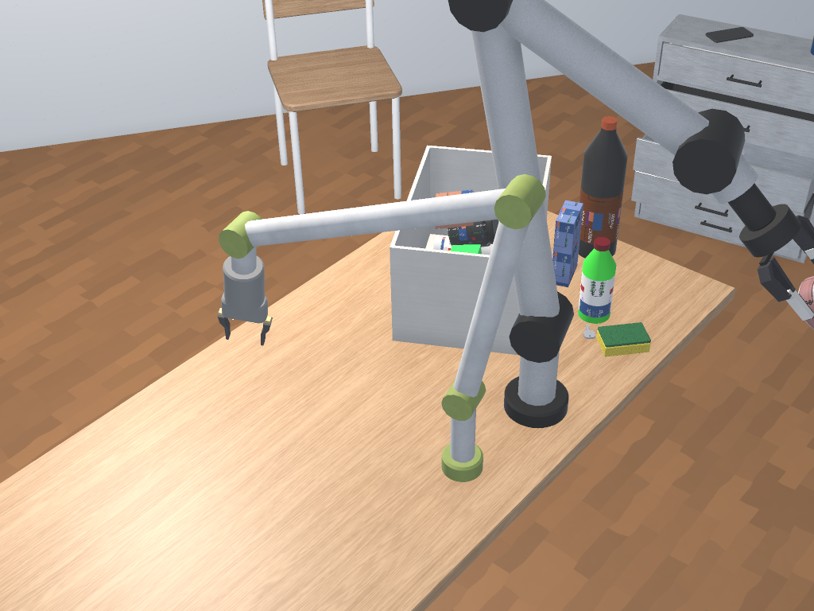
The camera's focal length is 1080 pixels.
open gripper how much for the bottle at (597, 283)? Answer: 0.06 meters
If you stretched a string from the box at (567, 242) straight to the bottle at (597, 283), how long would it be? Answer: 0.13 meters
